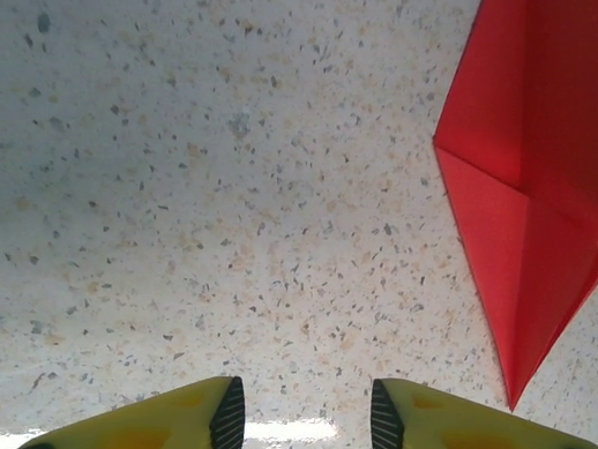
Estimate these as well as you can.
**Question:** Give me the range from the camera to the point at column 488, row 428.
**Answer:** About 6.7 centimeters.

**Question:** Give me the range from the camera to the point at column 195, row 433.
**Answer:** About 6.6 centimeters.

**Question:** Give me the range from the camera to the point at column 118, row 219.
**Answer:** About 14.3 centimeters.

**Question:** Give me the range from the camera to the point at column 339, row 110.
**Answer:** About 17.1 centimeters.

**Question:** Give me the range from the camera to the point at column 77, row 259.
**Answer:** About 13.9 centimeters.

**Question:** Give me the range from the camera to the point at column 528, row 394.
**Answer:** About 22.8 centimeters.

